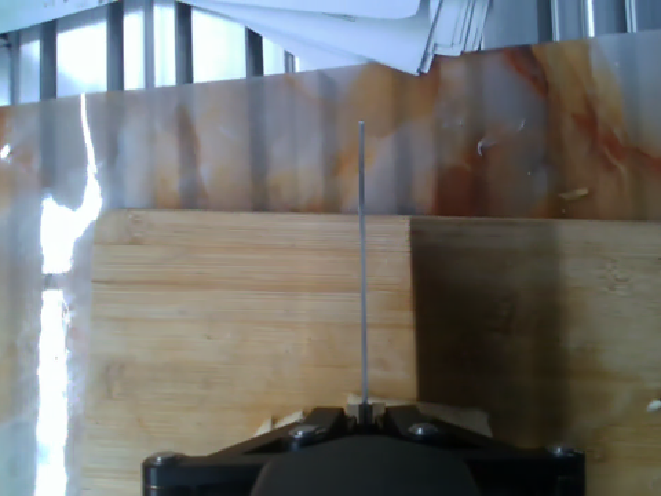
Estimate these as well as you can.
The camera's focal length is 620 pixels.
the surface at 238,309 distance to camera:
32.2 cm
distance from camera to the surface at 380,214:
32.9 cm
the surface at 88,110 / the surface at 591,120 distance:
27.3 cm
